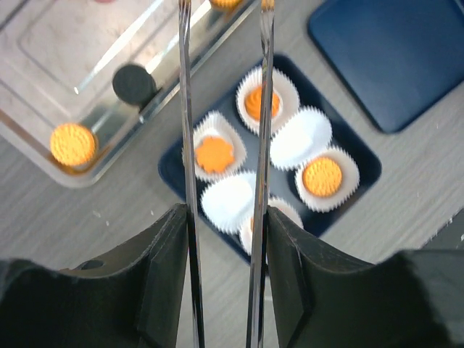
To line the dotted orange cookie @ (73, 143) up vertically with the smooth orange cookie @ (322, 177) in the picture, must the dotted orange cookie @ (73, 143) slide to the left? no
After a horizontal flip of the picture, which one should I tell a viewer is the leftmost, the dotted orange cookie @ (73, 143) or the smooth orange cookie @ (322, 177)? the smooth orange cookie
